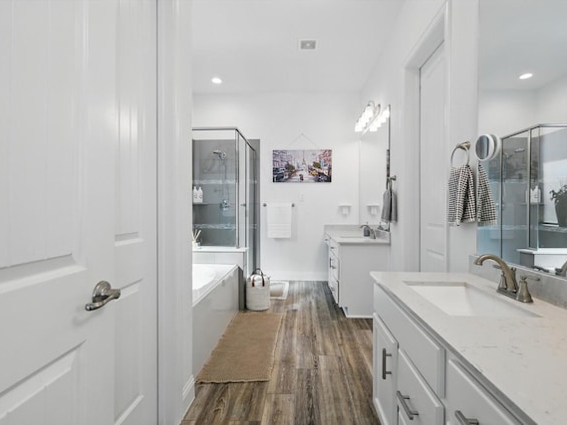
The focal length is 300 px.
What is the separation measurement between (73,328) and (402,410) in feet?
3.74

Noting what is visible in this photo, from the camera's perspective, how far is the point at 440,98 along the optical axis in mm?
2008

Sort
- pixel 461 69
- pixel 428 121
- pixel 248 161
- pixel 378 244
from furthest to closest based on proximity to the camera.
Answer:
1. pixel 248 161
2. pixel 378 244
3. pixel 428 121
4. pixel 461 69

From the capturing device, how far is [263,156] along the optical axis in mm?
4391

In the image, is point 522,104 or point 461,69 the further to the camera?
point 461,69

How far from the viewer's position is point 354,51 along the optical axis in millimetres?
3238

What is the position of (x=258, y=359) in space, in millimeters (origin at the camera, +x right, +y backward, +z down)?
(-175, -2131, 1047)

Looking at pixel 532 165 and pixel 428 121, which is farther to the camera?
pixel 428 121

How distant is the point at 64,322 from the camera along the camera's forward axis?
2.42ft

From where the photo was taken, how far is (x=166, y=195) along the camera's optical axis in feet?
4.76

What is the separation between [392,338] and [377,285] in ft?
1.00

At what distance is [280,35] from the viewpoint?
296 cm

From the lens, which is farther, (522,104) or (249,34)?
(249,34)

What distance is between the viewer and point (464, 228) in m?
1.62

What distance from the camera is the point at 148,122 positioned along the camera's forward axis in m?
1.37

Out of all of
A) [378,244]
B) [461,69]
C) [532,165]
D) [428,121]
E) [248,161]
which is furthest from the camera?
[248,161]

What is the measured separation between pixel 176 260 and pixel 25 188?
0.89 meters

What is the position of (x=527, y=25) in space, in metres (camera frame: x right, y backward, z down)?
(0.94, -1.13, -0.72)

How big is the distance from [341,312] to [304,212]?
1.66 m

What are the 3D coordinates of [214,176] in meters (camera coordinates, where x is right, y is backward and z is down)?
(-0.77, -3.37, -0.40)

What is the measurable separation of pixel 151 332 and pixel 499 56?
197 cm

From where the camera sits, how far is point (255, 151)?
436 cm

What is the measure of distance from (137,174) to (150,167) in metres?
0.13
